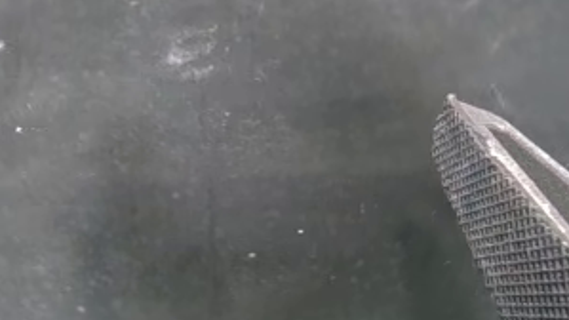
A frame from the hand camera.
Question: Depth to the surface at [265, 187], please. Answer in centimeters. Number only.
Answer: 21.1

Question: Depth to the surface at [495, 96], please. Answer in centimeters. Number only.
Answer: 23.8

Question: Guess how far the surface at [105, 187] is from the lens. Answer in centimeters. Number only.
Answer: 20.2

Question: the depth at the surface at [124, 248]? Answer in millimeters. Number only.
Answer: 195

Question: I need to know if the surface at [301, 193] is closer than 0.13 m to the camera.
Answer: No.

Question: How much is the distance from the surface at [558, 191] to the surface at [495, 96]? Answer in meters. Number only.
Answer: 0.141

